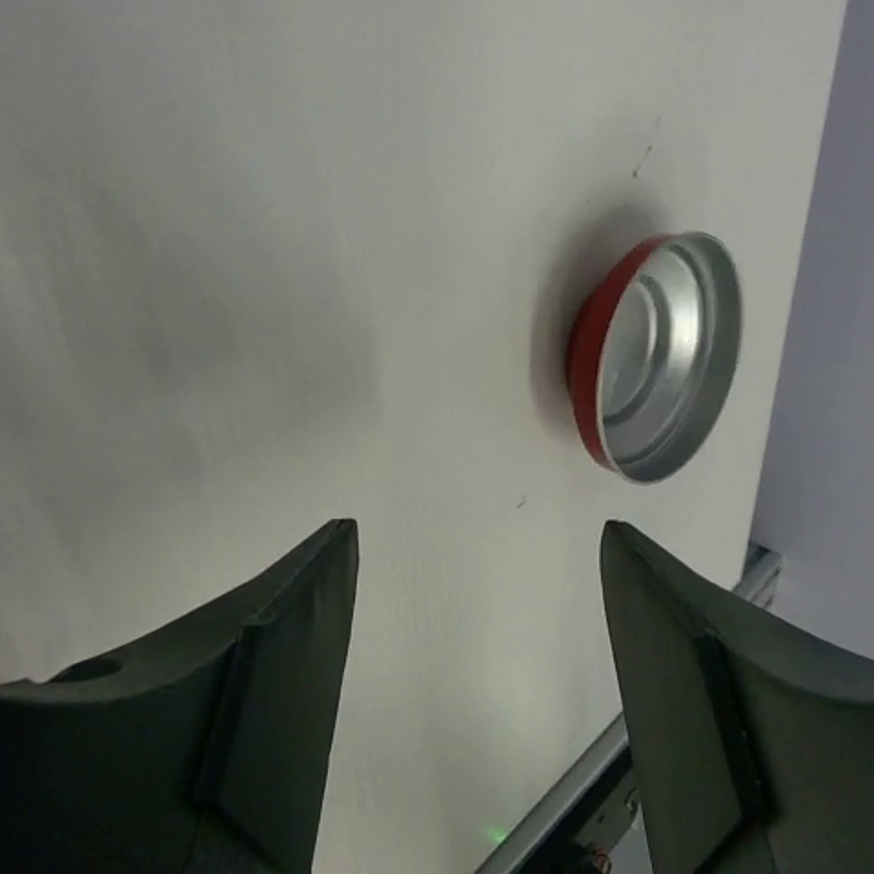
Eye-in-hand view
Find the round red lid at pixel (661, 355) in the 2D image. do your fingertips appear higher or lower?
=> lower
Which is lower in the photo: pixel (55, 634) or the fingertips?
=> pixel (55, 634)
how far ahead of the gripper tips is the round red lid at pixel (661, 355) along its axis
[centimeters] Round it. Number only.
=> 13
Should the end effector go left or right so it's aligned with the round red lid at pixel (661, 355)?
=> right
